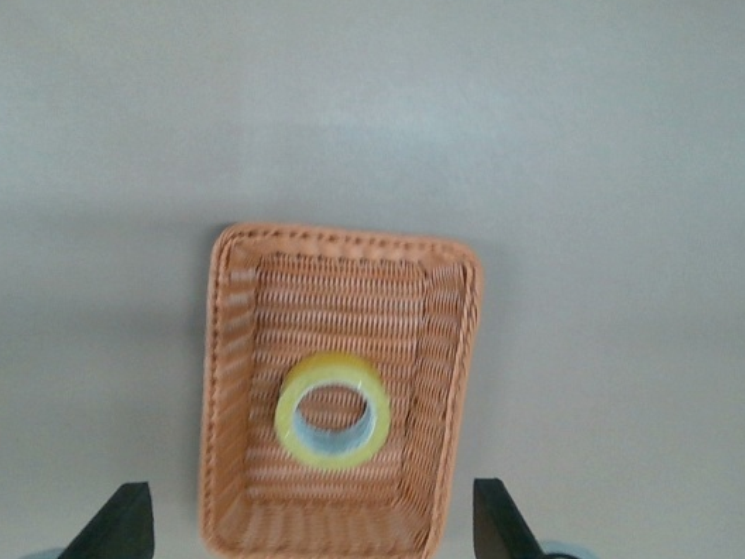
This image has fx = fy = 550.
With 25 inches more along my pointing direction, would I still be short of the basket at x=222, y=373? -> no
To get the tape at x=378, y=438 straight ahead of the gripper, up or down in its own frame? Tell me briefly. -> Shift down.
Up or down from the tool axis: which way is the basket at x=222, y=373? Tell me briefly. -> It's down in the gripper's frame.
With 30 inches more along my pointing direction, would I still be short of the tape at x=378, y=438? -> no
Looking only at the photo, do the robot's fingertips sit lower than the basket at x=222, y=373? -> Yes.
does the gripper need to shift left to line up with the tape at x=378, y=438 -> no
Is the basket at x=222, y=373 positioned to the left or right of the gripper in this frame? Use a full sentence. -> From the hand's current position, the basket at x=222, y=373 is to the left.
